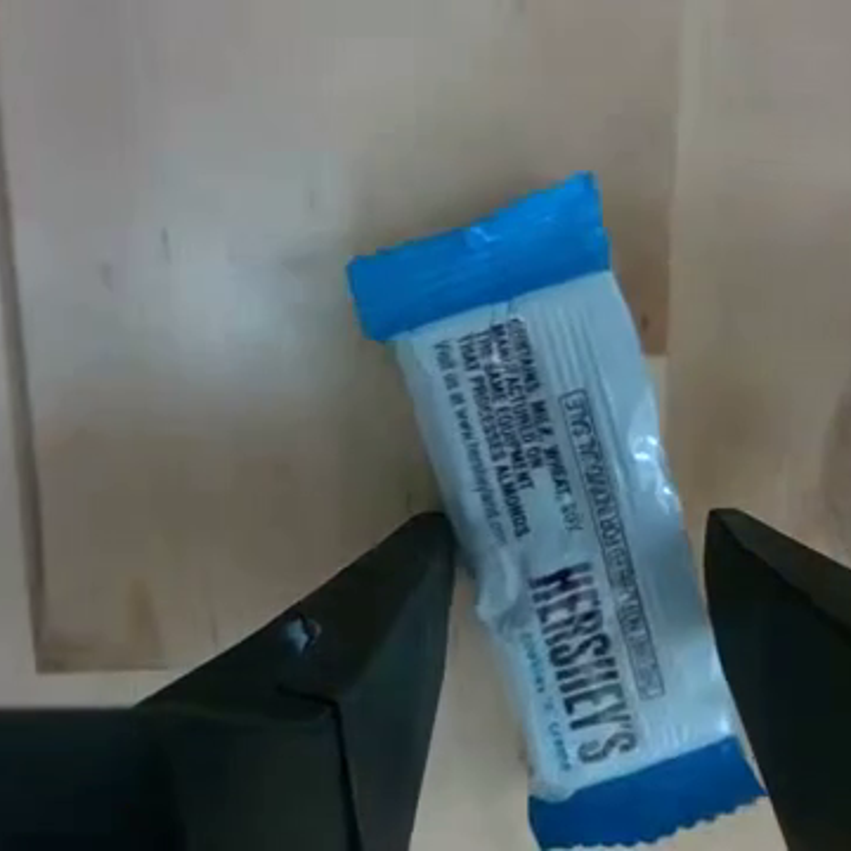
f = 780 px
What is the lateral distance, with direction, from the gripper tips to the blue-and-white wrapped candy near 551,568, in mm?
left by 7 millimeters
